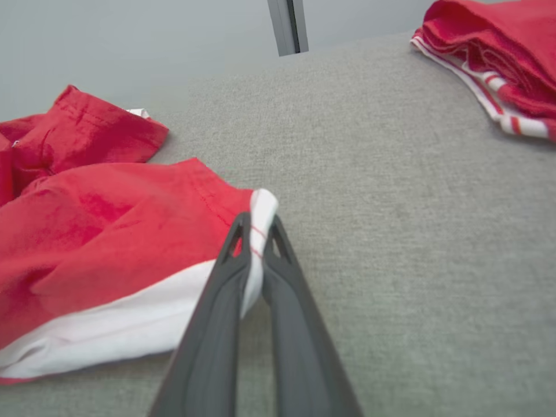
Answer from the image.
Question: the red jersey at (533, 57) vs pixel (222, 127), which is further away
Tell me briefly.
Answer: Pixel (222, 127) is further.

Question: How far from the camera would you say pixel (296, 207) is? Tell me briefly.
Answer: Looks like 156 mm.

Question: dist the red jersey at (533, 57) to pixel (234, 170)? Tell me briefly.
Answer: They're about 182 mm apart.

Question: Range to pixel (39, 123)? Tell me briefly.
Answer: Depth: 183 mm.

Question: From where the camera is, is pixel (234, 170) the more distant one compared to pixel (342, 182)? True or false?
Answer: true

